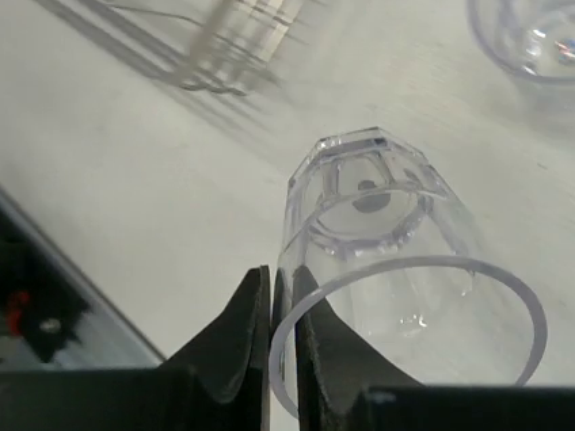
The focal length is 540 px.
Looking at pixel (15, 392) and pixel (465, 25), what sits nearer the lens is pixel (15, 392).
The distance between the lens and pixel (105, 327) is 0.448 m.
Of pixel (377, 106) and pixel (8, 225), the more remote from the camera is pixel (8, 225).
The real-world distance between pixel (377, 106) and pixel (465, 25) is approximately 0.073 m.
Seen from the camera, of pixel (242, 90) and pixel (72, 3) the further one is pixel (72, 3).
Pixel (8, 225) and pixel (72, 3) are 0.220 m apart.
